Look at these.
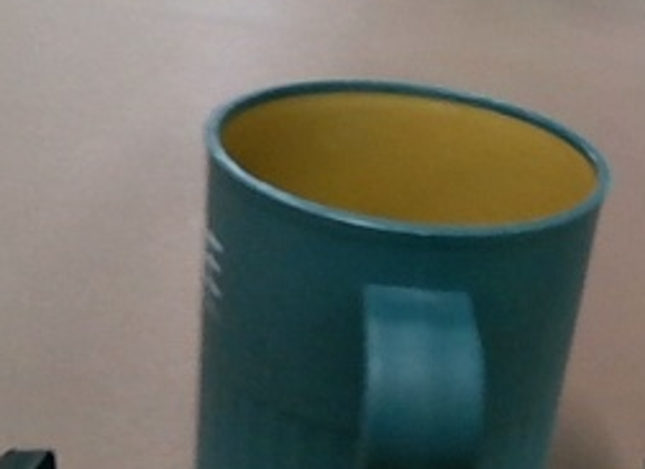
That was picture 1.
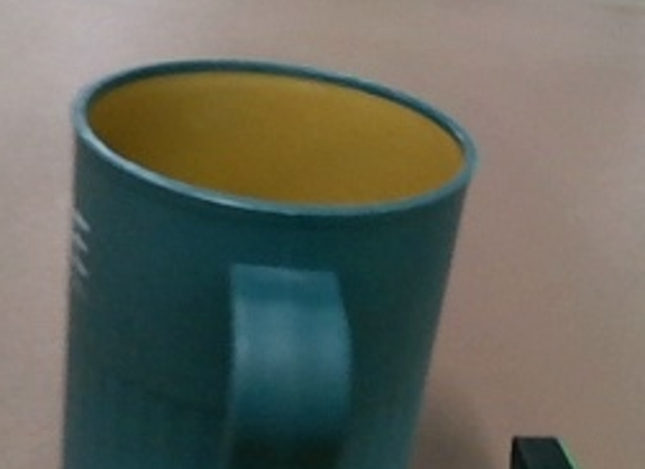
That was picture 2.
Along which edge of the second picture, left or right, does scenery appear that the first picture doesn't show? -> right
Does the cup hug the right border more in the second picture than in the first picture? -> no
